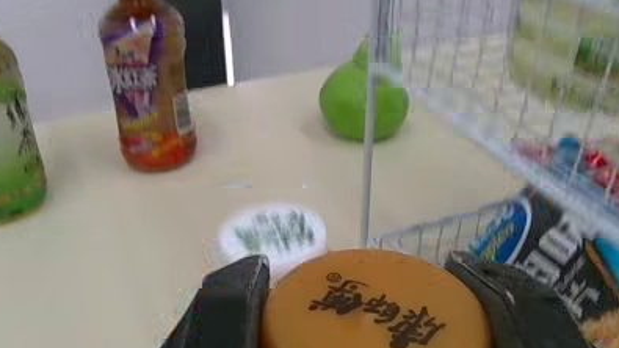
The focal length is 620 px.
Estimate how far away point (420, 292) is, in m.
0.084
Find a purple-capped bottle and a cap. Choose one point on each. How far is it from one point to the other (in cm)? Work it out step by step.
Purple-capped bottle: at (140, 29), depth: about 42.9 cm
Cap: at (373, 337), depth: about 7.6 cm
Gap across the image: about 18.9 cm
Depth gap = 42.9 - 7.6 = 35.3 cm
Total distance = sqrt(gap across the image^2 + depth gap^2) = sqrt(18.9^2 + 35.3^2) = 40.0 cm
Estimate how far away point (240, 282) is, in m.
0.083
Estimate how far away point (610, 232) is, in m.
0.169
